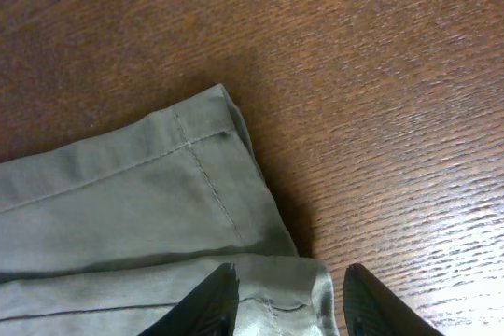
How far is the cloth near (138, 206) from my fingertips? Tell me briefly.
Answer: Distance from the fingertips to the cloth near (138, 206): 6.1 centimeters.
